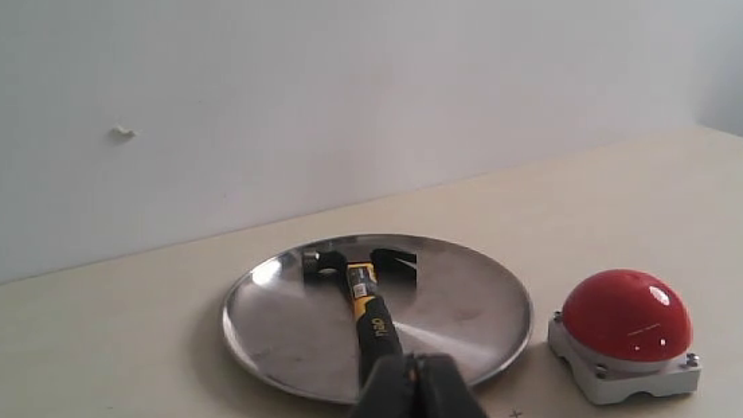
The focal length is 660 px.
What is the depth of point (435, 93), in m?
0.794
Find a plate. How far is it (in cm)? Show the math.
Location: (281, 324)
Endpoints: (225, 338), (527, 292)
Size in the image = √((527 − 225)² + (338 − 292)²) = 305 px
Real size ≈ 25.8 cm
Depth = focal length × real size ÷ size in the image = 660 × 25.8 ÷ 305 = 55.8 cm
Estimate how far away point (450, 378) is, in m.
0.105
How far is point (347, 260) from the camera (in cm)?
63.5
